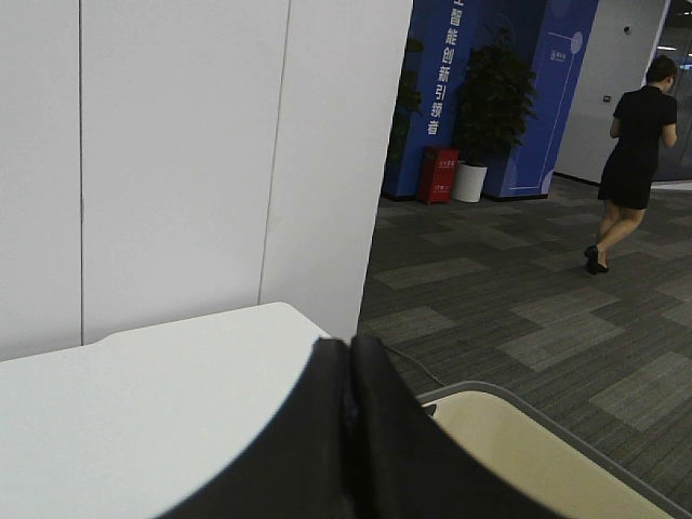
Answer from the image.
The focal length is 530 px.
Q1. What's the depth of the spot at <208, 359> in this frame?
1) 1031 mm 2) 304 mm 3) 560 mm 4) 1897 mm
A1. 1

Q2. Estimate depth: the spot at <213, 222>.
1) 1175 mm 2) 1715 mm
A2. 1

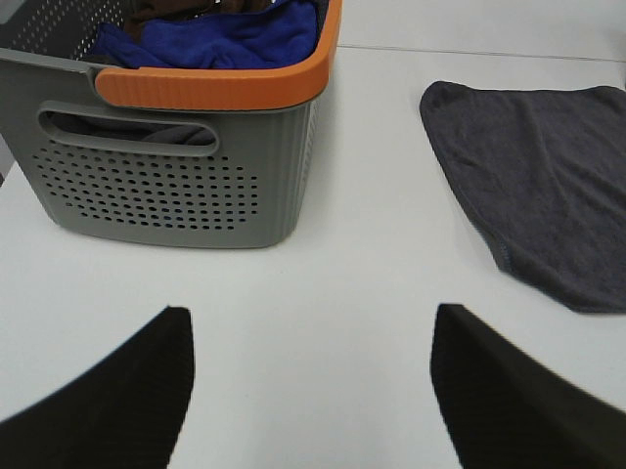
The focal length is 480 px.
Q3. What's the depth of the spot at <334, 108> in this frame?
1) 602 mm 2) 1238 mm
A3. 1

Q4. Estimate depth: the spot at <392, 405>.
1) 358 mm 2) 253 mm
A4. 1

